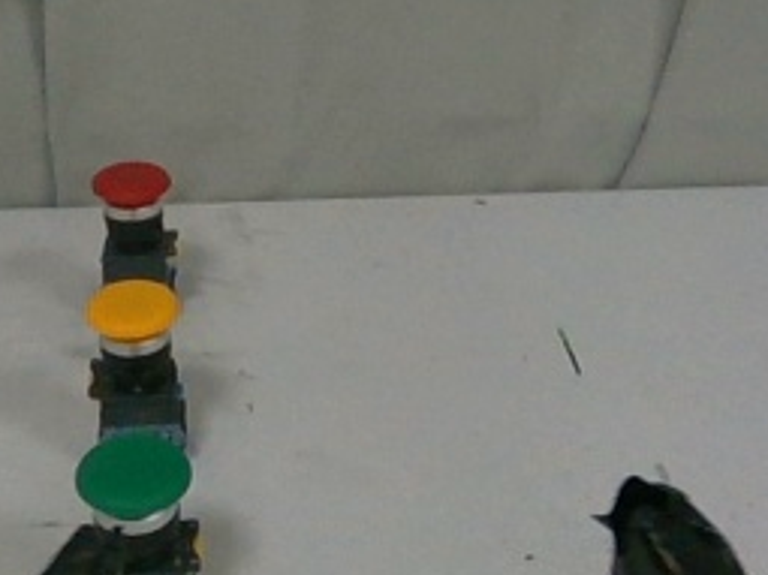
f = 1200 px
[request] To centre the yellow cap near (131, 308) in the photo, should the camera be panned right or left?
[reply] left
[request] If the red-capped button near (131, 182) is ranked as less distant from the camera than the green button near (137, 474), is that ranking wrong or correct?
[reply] wrong
